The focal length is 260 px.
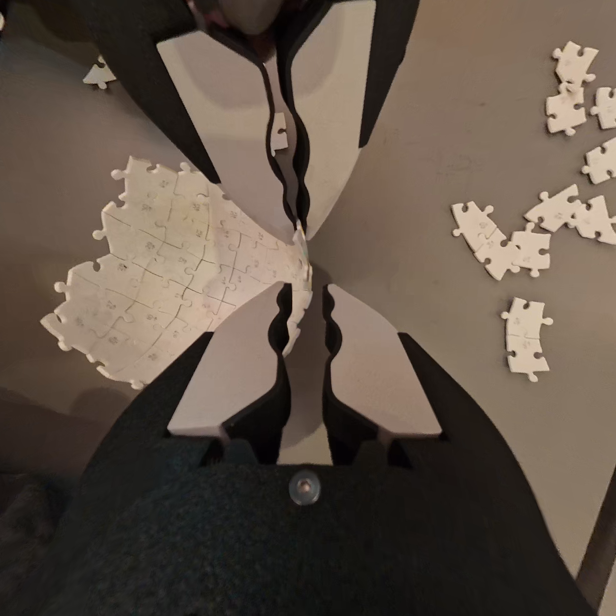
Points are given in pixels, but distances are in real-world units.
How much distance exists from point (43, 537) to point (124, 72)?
320 millimetres

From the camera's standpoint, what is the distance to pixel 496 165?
0.204m

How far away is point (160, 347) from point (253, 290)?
0.072 m

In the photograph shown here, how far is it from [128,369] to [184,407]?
105 mm

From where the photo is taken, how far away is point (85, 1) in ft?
0.202

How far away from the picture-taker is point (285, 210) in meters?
0.120

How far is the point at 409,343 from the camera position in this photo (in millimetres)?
89

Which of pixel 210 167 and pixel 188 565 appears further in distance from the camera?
pixel 210 167

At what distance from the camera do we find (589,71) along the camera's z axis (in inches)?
7.89

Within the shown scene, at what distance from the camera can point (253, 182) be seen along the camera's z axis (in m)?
0.105

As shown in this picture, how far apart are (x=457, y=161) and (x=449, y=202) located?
3.3 cm

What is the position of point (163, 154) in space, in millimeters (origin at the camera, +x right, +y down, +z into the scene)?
(-119, -126, 212)

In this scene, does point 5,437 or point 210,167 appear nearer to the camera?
point 210,167

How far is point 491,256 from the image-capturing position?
0.204 meters

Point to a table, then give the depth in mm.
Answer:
(411, 225), 208 mm

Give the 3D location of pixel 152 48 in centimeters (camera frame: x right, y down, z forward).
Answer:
(-4.2, -7.0, 7.0)

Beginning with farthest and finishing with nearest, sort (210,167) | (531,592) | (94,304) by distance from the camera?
(94,304)
(210,167)
(531,592)

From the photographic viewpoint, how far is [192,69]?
0.075 metres
